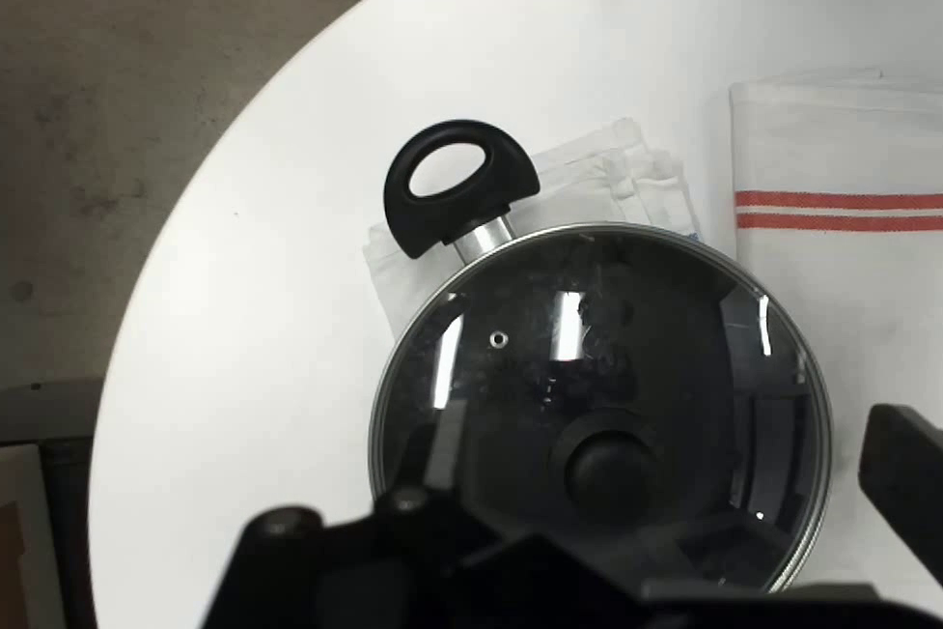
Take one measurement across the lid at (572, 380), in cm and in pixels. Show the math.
Actual span ≈ 23.1 cm
Endpoints: (414, 321), (826, 476)
Apparent span = √((826 − 414)² + (476 − 321)²) = 440 px
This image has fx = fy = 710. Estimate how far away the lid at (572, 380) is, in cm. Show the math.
Distance from the camera = focal length × actual span / apparent span = 710 × 23.1 / 440 = 37.3 cm
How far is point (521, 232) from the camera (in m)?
0.470
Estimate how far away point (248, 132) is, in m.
0.475
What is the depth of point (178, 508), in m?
0.501
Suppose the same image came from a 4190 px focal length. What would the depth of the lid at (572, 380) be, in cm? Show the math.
Distance from the camera = focal length × actual span / apparent span = 4190 × 23.1 / 440 = 220.0 cm
